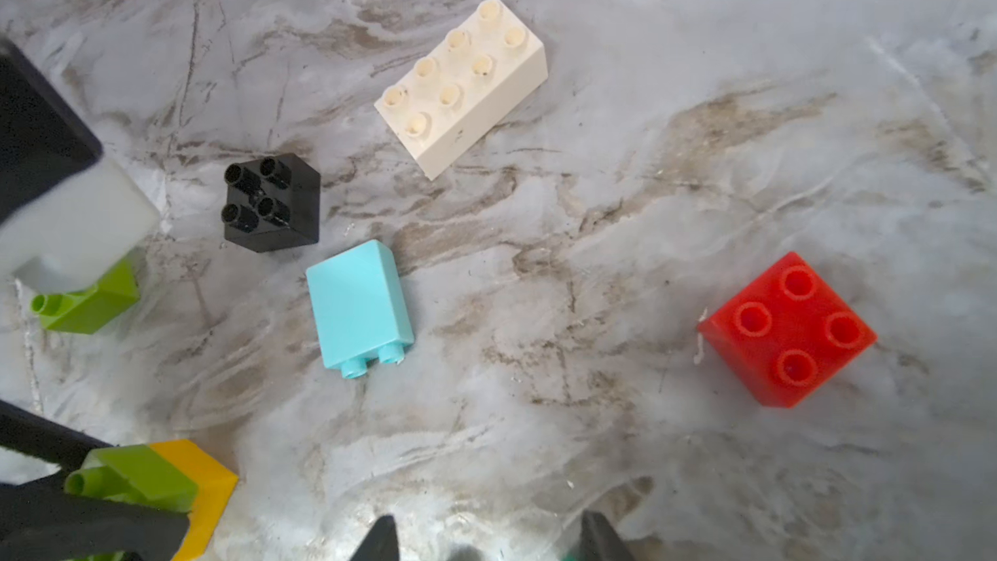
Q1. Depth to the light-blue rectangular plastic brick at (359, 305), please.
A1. 0.166 m

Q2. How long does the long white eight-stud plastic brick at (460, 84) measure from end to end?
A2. 0.063 m

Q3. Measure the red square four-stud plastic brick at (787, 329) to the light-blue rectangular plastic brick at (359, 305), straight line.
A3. 0.141 m

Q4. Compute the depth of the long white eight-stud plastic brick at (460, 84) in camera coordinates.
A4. 0.170 m

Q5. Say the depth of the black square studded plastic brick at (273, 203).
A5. 0.173 m

